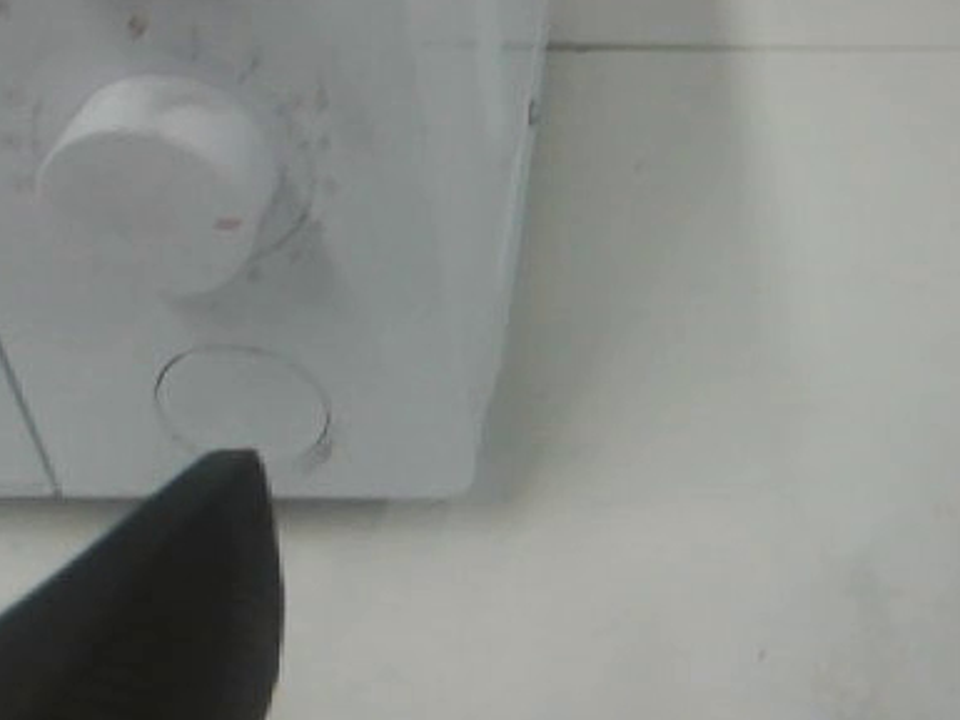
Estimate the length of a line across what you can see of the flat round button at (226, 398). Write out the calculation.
Real span ≈ 3.6 cm
Edge pixels: (155, 386), (330, 417)
Apparent span = sqrt((330 - 155)^2 + (417 - 386)^2) = 178 px
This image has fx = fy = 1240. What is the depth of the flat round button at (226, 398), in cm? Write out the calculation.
Distance from the camera = focal length * real span / apparent span = 1240 * 3.6 / 178 = 25.1 cm
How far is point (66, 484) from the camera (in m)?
0.277
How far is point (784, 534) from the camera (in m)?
0.292
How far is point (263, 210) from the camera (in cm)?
22.5
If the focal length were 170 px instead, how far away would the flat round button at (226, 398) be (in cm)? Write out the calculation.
Distance from the camera = focal length * real span / apparent span = 170 * 3.6 / 178 = 3.4 cm
